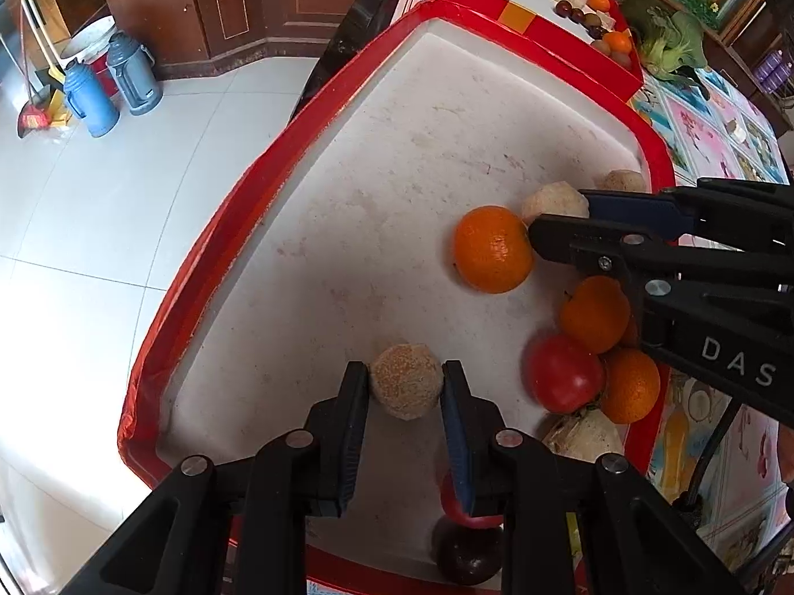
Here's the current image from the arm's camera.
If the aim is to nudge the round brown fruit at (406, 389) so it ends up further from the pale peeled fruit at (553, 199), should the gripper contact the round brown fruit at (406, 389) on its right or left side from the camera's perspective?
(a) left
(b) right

(b) right

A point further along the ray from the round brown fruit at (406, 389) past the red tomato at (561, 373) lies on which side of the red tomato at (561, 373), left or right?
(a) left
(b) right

(b) right

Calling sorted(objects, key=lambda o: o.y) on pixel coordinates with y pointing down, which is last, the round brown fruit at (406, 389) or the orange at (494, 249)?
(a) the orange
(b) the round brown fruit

(b) the round brown fruit

